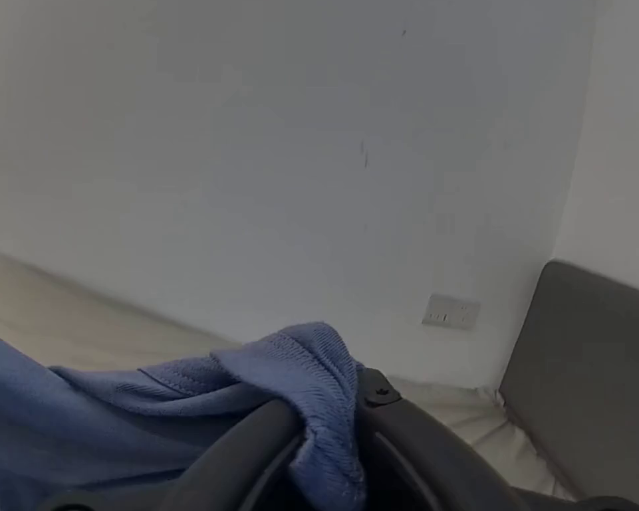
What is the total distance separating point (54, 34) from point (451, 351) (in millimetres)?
1724

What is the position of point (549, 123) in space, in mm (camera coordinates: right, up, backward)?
(735, 409, -1004)

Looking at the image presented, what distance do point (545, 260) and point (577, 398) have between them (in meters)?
0.50

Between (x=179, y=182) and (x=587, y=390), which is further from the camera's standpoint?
(x=179, y=182)

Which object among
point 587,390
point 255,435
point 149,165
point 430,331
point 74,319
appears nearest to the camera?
point 255,435

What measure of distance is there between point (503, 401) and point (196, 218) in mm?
1116

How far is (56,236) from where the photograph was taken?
3.550 ft

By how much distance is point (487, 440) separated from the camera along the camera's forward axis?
87.9 cm

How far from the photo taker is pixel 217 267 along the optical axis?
1.10 meters

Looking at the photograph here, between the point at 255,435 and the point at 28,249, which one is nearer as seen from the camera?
the point at 255,435

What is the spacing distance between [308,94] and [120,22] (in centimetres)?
67.6

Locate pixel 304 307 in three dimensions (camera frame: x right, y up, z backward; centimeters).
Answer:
(-4.6, -15.7, -112.2)

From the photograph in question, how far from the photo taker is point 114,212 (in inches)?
41.90

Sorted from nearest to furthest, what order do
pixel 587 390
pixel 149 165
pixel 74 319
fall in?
pixel 587 390
pixel 74 319
pixel 149 165

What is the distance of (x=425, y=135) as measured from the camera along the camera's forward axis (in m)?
1.02

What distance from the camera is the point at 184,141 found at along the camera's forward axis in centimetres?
102.1

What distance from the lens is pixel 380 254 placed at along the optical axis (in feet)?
3.57

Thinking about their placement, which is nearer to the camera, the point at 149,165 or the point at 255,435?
the point at 255,435

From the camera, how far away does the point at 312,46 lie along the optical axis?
0.97 metres

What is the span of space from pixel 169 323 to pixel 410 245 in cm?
76.7

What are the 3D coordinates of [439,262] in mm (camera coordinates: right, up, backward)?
(360, -24, -1093)

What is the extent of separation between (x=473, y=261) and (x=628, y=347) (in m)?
0.54

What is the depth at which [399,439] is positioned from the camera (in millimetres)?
76
